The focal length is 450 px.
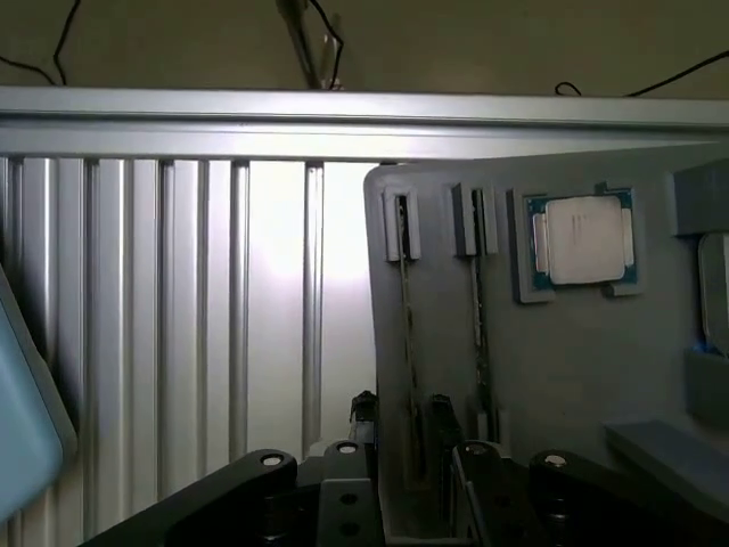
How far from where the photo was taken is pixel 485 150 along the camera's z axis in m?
0.23

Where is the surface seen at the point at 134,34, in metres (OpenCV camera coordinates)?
(-0.552, -0.589, 1.071)

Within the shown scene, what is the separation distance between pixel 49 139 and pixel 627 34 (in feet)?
4.20

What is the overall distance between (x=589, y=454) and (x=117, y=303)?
25.8cm

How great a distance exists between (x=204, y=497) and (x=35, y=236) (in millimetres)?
216

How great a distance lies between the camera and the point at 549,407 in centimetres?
22.9

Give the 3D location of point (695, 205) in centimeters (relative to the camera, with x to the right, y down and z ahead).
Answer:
(16.1, -3.5, 21.5)

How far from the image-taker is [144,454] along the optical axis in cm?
23.6

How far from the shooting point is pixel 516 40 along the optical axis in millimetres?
1076

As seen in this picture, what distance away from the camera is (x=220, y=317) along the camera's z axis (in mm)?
236

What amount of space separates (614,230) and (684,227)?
41 millimetres

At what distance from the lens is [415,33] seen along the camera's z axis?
1071 millimetres

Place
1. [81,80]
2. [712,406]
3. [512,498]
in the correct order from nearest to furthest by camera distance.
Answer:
[512,498], [712,406], [81,80]

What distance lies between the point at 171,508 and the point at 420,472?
0.15 meters

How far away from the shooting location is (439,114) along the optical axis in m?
0.23

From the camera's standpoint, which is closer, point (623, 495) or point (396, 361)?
point (623, 495)

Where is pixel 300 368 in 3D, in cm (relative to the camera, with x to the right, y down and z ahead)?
(-3.4, 4.8, 23.7)

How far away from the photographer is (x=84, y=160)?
0.23m

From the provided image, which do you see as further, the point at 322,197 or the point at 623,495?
the point at 322,197

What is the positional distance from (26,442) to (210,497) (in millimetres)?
170

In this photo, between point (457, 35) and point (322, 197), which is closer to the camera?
point (322, 197)

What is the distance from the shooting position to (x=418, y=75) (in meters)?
1.07

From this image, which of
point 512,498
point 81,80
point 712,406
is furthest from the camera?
point 81,80
